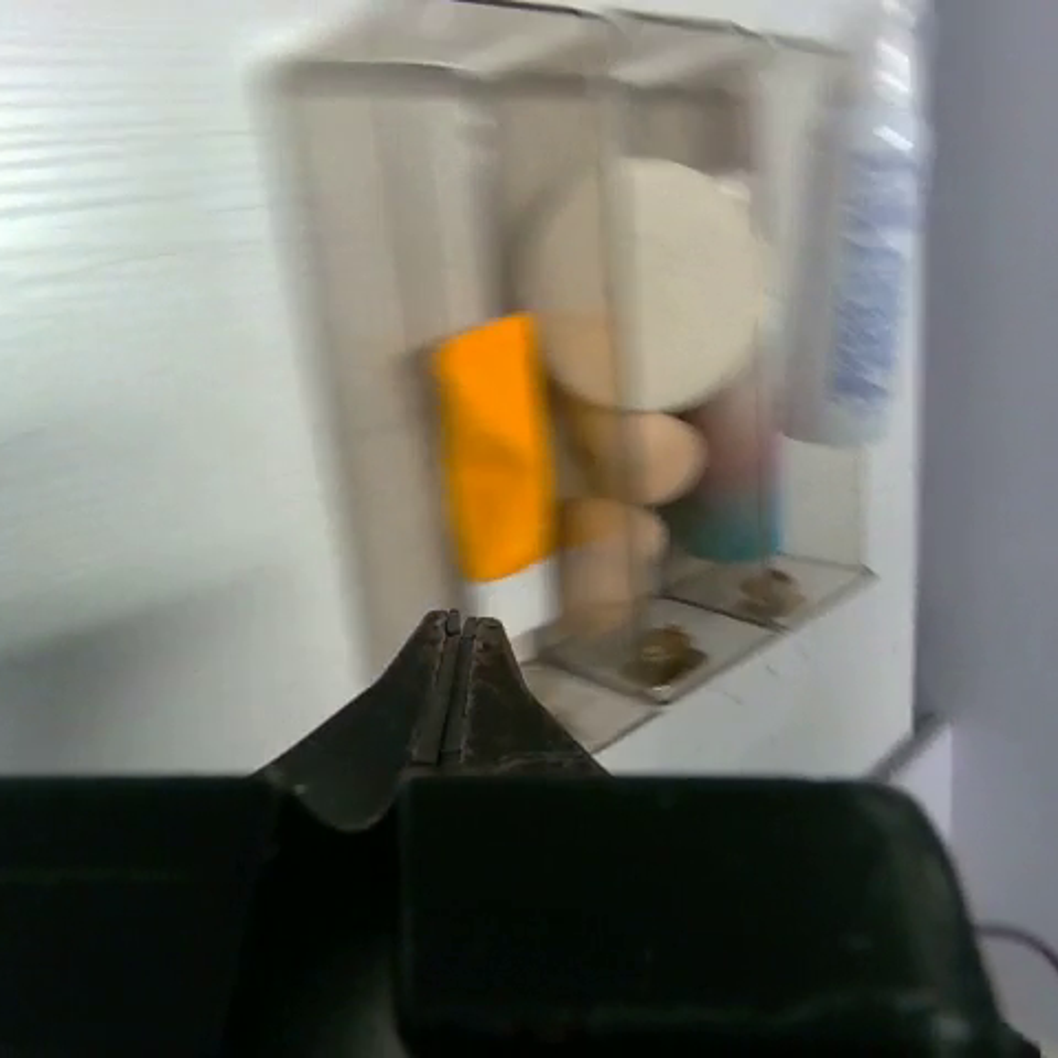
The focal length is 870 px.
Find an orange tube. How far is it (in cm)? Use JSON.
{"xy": [492, 441], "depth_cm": 29.5}
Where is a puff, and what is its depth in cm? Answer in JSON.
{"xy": [655, 274], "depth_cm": 30.5}
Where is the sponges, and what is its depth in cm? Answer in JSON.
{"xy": [627, 497], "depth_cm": 33.6}
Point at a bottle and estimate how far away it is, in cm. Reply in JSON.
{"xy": [869, 265], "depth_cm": 32.8}
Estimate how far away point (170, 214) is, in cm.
23.6
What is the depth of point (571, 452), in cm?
32.4
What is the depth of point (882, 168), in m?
0.315
